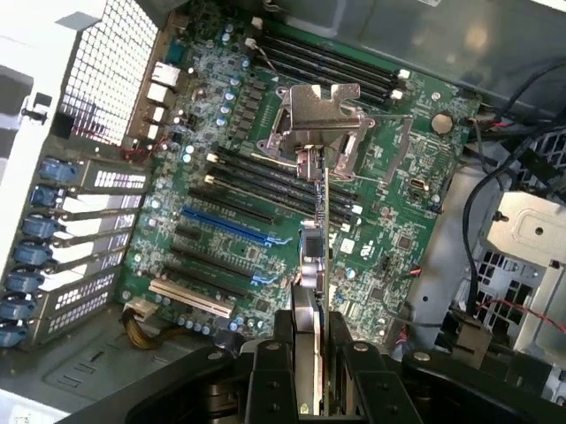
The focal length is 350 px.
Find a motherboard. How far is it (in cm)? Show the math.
Pixel: (213, 256)
Opposite edges: (154, 149), (427, 241)
Apparent span = sqrt((427 - 154)^2 + (241 - 149)^2) = 288 px
Physical span ≈ 28.7 cm
Depth = focal length * physical span / apparent span = 350 * 28.7 / 288 = 34.9 cm
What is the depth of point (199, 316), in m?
0.357
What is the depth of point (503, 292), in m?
0.300
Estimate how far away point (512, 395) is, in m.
0.082
